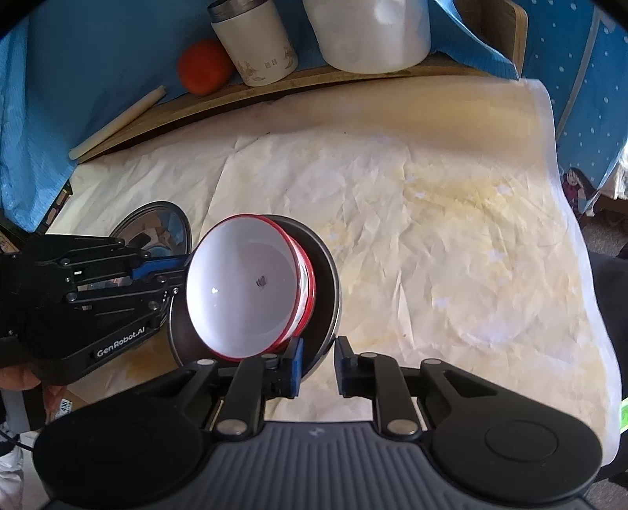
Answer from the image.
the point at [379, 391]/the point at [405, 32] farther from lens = point at [405, 32]
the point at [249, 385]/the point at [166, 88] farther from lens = point at [166, 88]
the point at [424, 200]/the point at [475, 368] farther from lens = point at [424, 200]
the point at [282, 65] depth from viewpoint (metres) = 0.240
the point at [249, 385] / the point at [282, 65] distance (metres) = 0.294
